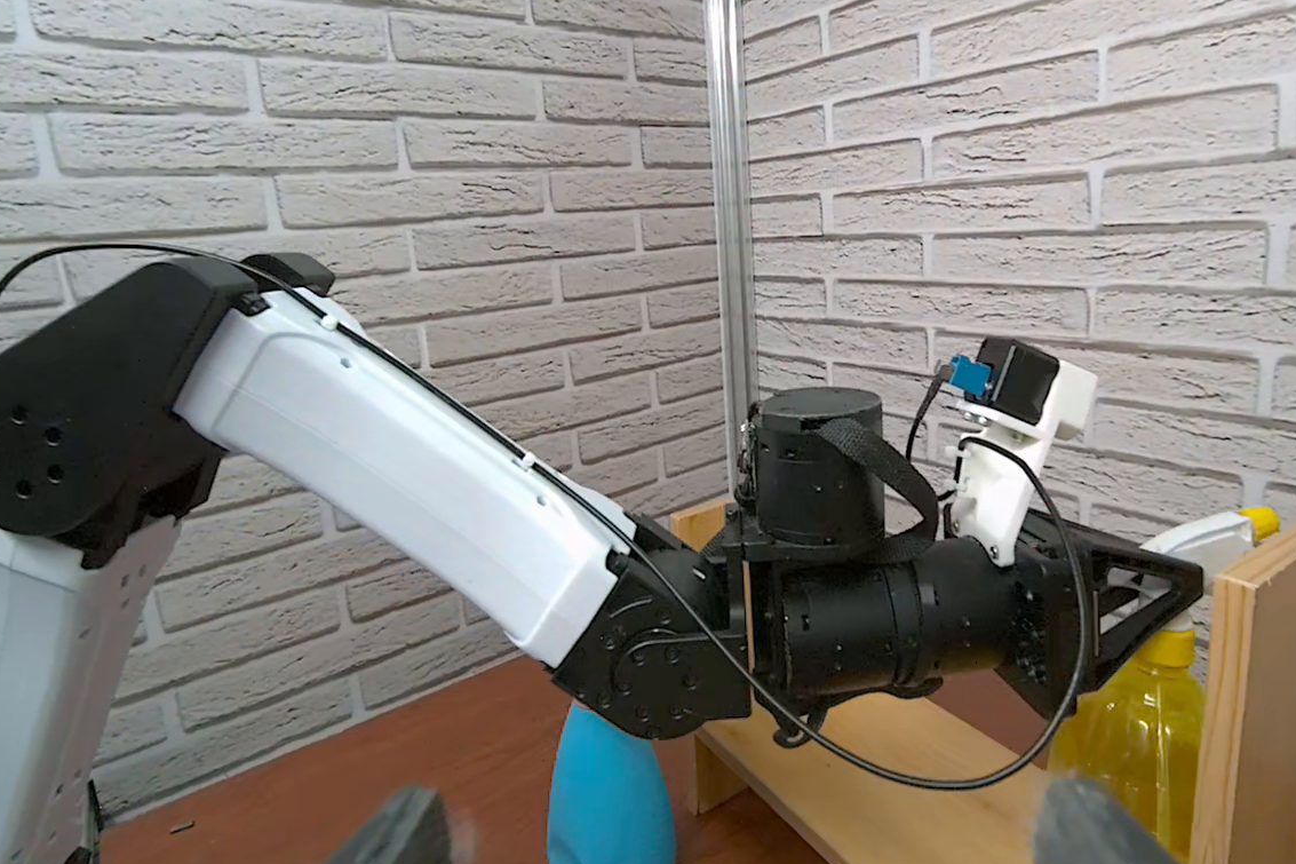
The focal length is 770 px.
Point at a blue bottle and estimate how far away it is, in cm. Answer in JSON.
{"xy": [609, 833], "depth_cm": 48.5}
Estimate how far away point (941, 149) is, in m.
0.793
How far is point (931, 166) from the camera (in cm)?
80.6
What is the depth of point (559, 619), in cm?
32.1
